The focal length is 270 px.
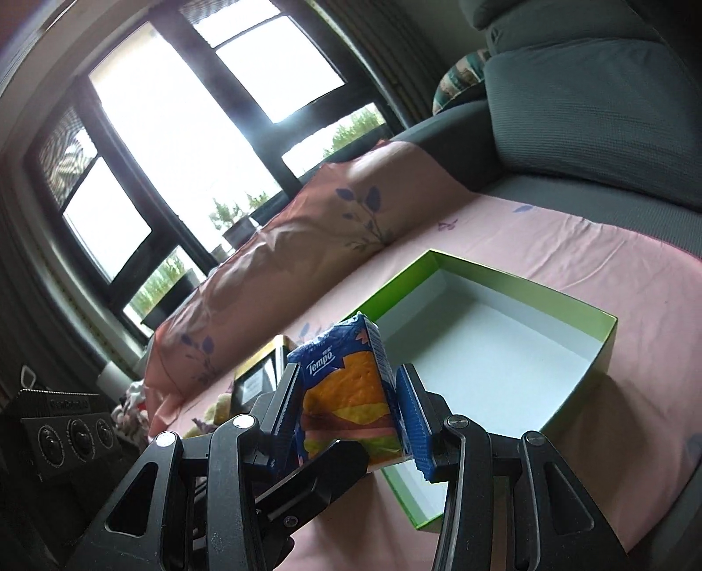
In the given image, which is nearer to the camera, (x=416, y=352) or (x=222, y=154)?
(x=416, y=352)

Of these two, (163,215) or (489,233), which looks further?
(163,215)

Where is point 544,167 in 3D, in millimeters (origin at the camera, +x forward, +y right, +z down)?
(448, 451, -308)

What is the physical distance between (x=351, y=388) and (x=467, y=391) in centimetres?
18.8

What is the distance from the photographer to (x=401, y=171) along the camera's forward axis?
1.991ft

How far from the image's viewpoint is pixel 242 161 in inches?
45.29

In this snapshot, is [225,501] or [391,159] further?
[391,159]

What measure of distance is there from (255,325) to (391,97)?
107.6 centimetres

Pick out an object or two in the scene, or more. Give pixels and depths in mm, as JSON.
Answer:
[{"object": "blue Tempo tissue pack", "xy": [347, 395], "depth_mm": 110}, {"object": "open green box", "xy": [518, 308], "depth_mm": 249}]

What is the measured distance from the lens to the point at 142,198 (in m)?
0.991

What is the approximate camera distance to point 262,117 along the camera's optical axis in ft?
3.373

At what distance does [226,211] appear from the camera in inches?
49.49

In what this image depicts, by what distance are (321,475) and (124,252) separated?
5.280 ft

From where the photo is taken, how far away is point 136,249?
1.089m

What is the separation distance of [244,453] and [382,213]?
2.009ft

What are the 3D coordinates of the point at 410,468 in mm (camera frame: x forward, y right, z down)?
(215, 58, 156)

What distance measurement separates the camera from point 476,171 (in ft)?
1.985

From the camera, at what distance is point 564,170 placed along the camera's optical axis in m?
0.398
